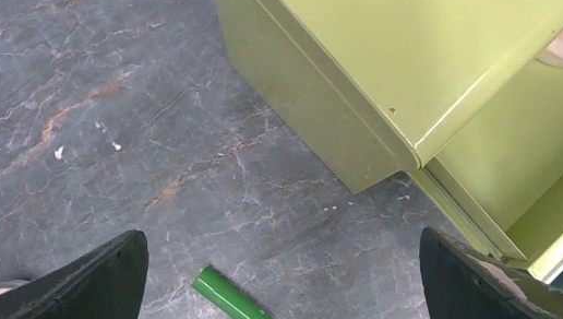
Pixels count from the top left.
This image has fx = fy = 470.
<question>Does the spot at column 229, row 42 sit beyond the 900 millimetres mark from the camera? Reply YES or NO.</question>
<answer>NO.</answer>
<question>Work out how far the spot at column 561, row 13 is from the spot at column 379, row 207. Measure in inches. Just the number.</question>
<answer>7.9</answer>
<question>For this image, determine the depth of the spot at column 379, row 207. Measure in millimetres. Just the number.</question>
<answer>384</answer>
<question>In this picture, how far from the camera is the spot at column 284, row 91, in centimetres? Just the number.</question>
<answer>31.8</answer>
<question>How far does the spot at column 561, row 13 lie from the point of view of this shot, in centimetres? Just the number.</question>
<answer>22.2</answer>
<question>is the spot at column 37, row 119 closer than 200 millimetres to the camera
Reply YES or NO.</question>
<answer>NO.</answer>
